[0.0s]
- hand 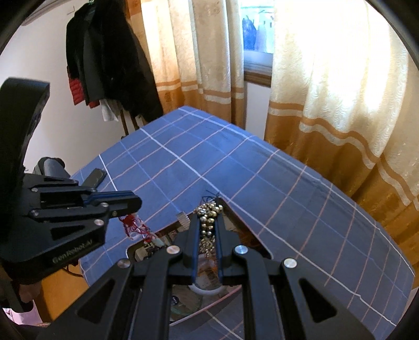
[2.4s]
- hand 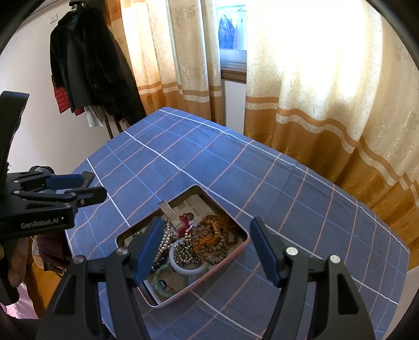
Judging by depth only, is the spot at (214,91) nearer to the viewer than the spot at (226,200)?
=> no
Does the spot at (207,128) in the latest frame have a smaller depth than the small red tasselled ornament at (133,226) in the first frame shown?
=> no
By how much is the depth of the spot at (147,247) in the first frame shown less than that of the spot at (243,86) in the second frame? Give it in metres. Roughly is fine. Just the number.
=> 0.47
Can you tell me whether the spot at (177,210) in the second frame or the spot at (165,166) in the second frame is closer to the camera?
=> spot at (177,210) in the second frame
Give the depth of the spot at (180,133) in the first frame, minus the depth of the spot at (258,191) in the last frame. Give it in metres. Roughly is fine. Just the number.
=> 0.16
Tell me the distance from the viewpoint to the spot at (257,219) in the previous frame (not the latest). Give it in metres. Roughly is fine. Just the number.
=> 0.30
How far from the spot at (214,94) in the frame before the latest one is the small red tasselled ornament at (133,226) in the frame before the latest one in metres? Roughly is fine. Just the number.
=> 0.77
